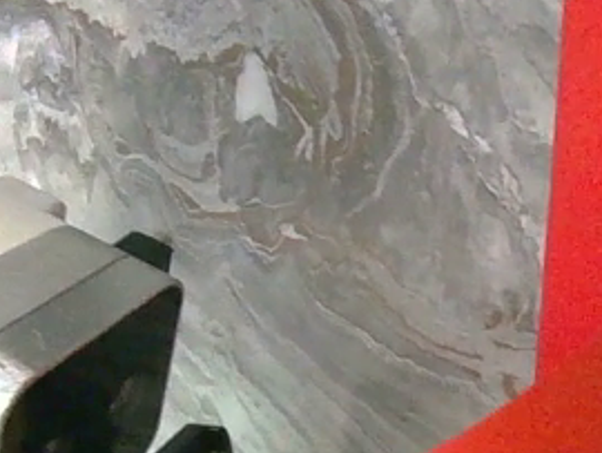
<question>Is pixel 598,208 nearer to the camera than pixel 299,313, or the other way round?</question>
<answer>pixel 598,208</answer>
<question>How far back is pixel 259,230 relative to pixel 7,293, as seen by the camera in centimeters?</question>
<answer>9.8cm</answer>
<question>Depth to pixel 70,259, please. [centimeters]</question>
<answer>14.2cm</answer>
